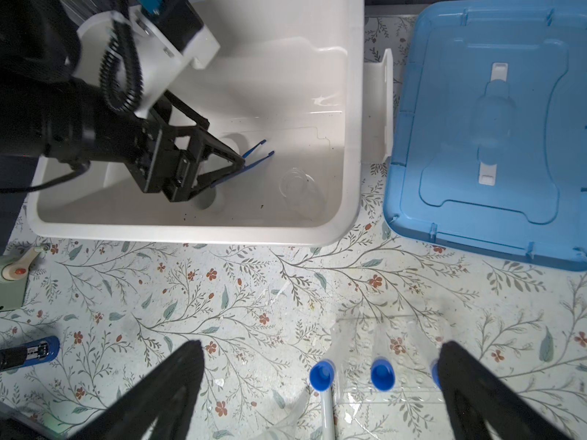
### To slide the blue lid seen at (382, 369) away from the centre of the photo, which side of it should you push on, left or right?
left

### Is nudging the blue lid to the right in the camera frame the way to close the gap between it and the gripper?
no

